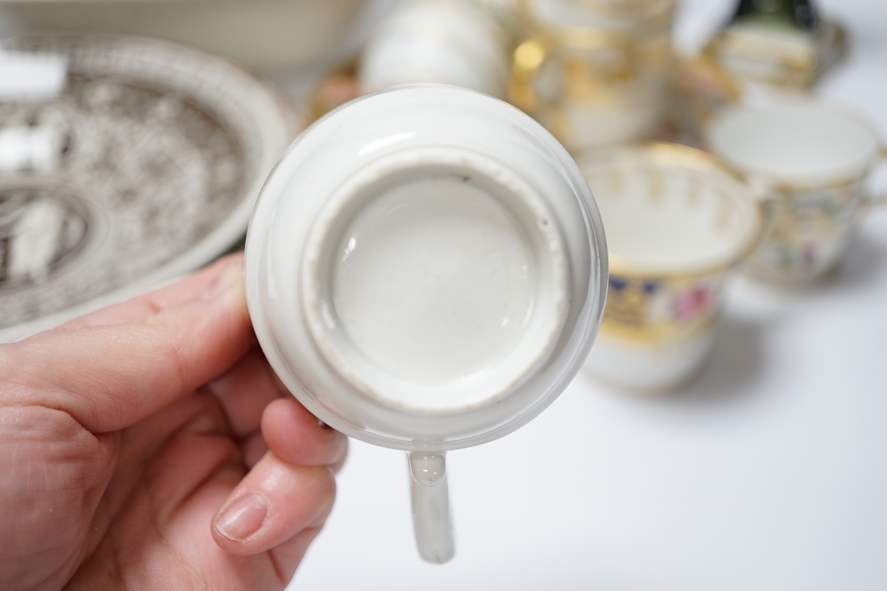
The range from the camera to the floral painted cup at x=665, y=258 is 38.4 cm.
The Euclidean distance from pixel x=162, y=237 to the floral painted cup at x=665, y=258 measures 16.5 cm.
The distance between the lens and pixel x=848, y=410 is 36.0 cm.
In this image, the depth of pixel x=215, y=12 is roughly 44.7 cm.
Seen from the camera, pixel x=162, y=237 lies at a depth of 39.1 cm.
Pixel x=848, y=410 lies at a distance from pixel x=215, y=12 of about 26.7 cm.
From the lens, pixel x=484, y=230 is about 23.4 cm away.
